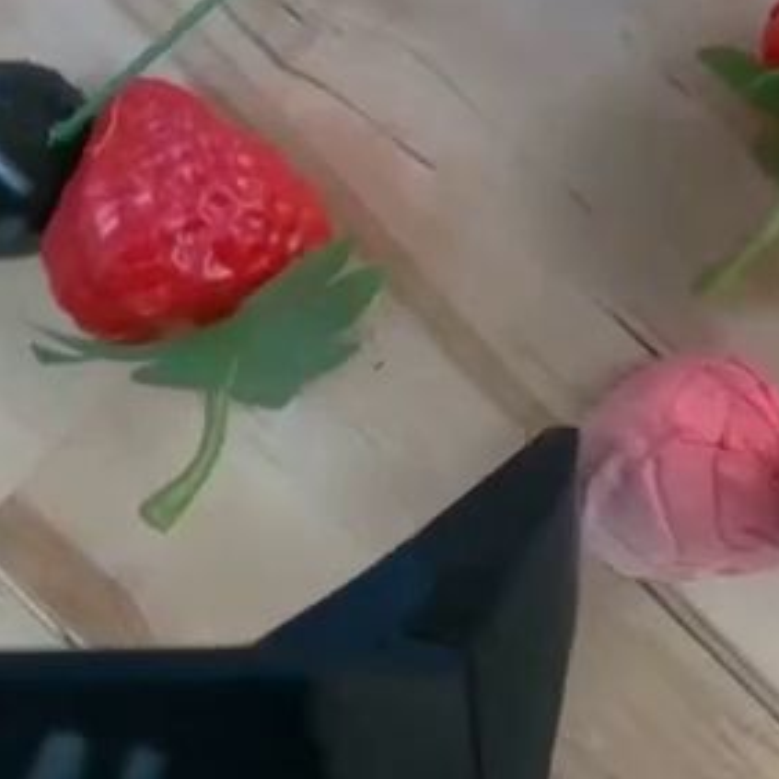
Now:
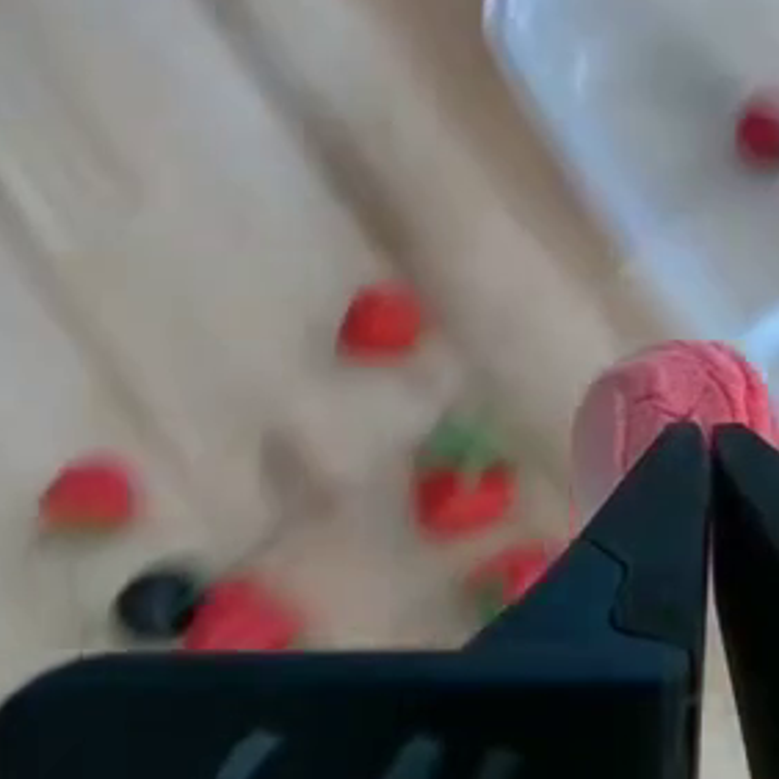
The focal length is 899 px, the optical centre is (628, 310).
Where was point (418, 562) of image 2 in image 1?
[613, 14]
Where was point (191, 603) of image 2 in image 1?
[76, 142]
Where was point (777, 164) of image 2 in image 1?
out of view
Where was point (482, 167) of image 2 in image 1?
out of view
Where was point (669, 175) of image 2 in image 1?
out of view
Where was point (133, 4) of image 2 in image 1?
out of view
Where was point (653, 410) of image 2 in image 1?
moved
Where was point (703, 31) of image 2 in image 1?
out of view
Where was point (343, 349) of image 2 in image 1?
out of view
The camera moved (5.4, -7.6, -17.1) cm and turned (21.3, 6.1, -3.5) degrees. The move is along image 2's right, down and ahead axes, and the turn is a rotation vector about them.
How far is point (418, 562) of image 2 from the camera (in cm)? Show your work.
In image 1: (613, 14)
Lens distortion: small
Corrected for the turn = (613, 14) rotated by (-21.3, -6.1, 3.5) degrees = (526, 354)
Shift in y = 354 − 562 = -208 px
Pixels from centre = 354 − 310 = 44 px
Depth = (focal length × move down − pixels from centre × move ahead) ÷ shift = (899 × (-7.6) − 44 × (-17.1)) ÷ (-208) = (-6832.4 − (-752.4)) ÷ (-208) = -6080 ÷ (-208) = 29.2 cm
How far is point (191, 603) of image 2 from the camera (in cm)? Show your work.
In image 1: (76, 142)
Lens distortion: small
Corrected for the turn = (76, 142) rotated by (-21.3, -6.1, 3.5) degrees = (-59, 441)
Shift in x = -59 − 191 = -250 px
Pixels from centre = -59 − 628 = -687 px
Depth = (focal length × move right − pixels from centre × move ahead) ÷ shift = (899 × 5.4 − (-687) × (-17.1)) ÷ (-250) = (4854.6 − 11747.7) ÷ (-250) = -6893.1 ÷ (-250) = 27.6 cm
